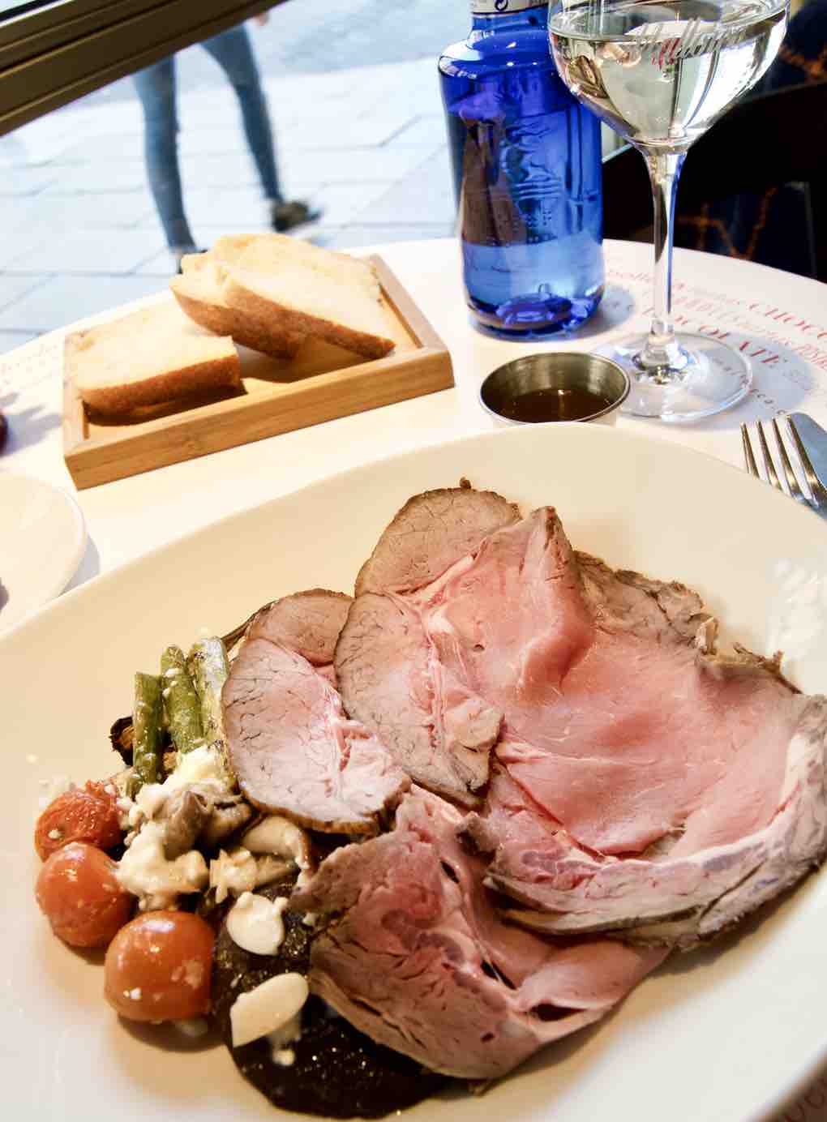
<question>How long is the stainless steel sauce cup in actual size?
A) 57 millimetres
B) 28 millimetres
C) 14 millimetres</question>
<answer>A)</answer>
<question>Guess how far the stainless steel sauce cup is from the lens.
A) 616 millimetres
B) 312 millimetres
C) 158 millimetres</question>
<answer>A)</answer>
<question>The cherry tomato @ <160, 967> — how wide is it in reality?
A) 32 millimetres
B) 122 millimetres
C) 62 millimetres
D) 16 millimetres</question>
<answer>A)</answer>
